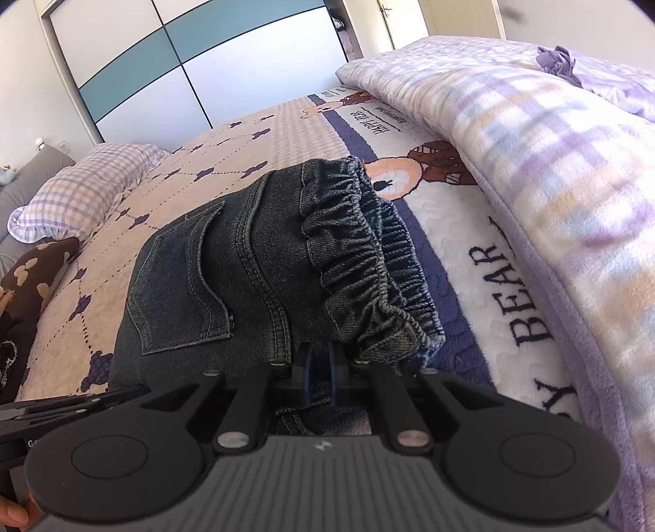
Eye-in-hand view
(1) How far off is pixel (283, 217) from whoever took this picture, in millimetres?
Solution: around 173 millimetres
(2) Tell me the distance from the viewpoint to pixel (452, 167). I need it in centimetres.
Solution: around 29.5 centimetres
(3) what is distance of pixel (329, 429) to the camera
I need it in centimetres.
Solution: around 12.6 centimetres
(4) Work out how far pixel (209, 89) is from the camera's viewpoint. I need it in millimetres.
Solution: around 1400 millimetres
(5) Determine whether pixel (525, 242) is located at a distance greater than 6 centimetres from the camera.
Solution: yep
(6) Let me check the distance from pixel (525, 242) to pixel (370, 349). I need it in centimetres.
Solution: around 10.1 centimetres
